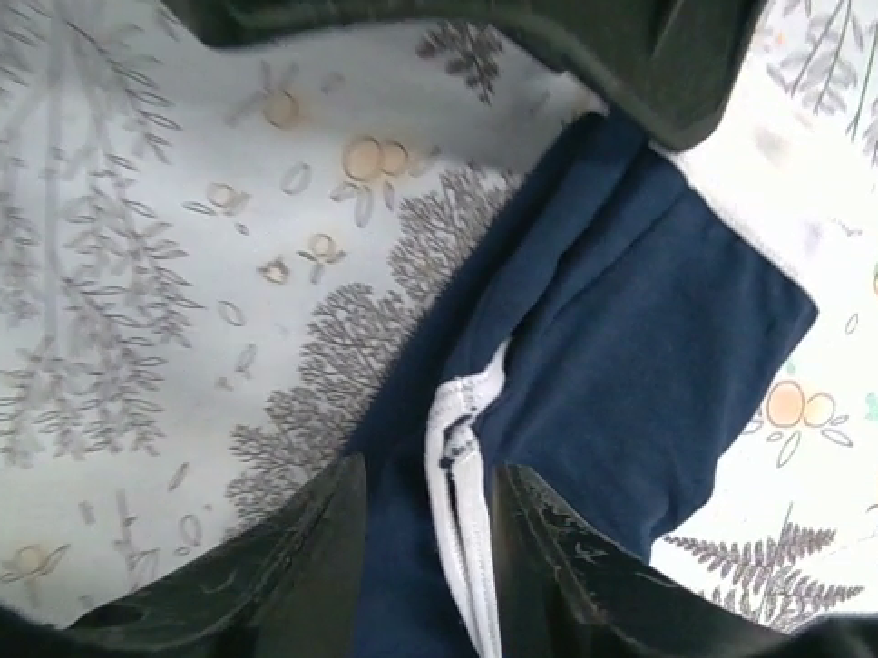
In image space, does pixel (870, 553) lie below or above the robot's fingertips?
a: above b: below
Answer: b
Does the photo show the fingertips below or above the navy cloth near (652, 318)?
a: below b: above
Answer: a
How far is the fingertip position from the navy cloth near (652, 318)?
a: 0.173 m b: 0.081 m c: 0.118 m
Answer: b
